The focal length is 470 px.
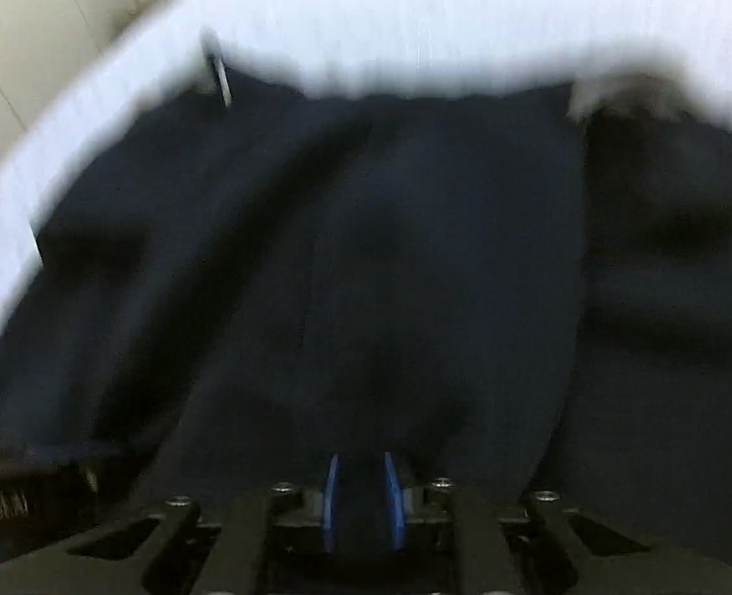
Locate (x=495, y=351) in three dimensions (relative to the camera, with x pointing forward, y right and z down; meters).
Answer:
(0.169, 0.048, 0.019)

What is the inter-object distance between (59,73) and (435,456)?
1737 mm

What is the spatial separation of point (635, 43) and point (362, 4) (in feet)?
1.098

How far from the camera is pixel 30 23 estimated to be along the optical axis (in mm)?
1063

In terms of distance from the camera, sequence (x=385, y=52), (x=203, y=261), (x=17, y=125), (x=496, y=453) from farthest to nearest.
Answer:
(x=17, y=125) > (x=385, y=52) > (x=203, y=261) > (x=496, y=453)

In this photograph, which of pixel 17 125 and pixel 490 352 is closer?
pixel 490 352

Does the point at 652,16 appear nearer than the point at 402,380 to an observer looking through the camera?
No

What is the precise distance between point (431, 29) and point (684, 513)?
1.599ft

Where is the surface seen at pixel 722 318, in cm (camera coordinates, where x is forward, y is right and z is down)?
(18.1, 17.1, 0.5)

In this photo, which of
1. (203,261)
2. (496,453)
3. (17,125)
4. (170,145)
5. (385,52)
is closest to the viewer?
(496,453)

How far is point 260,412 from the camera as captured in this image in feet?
0.562

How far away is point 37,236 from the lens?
0.282 metres

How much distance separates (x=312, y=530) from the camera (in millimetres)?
88

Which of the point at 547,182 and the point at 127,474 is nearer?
the point at 127,474

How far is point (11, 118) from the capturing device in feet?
3.533

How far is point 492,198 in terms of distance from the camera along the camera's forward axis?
0.215m

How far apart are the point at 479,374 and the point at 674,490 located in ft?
0.312

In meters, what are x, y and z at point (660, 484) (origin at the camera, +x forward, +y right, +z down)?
(0.149, 0.116, 0.070)

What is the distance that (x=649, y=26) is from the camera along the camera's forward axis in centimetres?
43.3

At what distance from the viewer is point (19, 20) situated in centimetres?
100.8

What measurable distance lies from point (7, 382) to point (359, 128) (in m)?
0.258

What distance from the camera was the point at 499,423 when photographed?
161mm

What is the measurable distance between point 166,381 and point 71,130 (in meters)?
0.457
